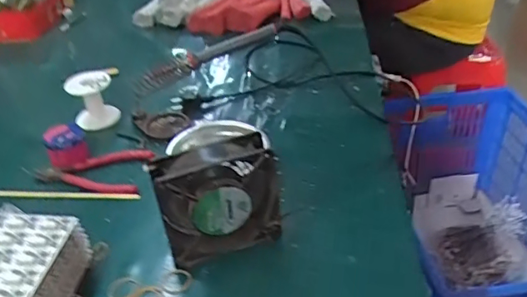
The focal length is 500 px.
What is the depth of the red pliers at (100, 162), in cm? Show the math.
Opposite edges: (35, 176), (154, 154)
Real size parallel to the image plane: about 16.1 cm
Size in the image = sqrt((154 - 35)^2 + (176 - 154)^2) = 121 px
Depth = focal length * real size / size in the image = 500 * 16.1 / 121 = 66.5 cm
